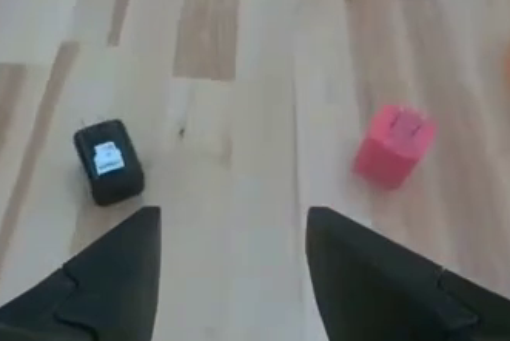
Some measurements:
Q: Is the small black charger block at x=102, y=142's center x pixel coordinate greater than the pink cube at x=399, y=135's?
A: No
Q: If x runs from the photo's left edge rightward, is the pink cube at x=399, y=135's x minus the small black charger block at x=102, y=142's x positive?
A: Yes
